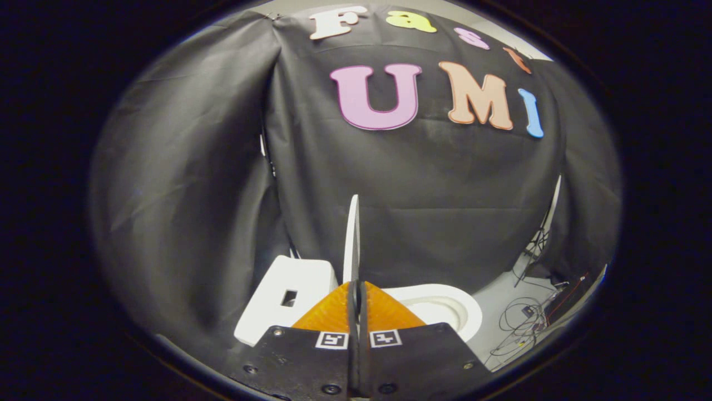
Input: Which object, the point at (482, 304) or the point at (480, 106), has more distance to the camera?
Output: the point at (482, 304)
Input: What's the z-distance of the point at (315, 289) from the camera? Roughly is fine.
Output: That's 37 cm.
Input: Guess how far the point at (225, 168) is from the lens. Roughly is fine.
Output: The point at (225, 168) sits about 36 cm away.
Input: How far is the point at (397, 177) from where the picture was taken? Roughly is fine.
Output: It's about 60 cm away.
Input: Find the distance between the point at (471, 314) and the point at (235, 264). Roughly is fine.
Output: It comes to 71 cm.
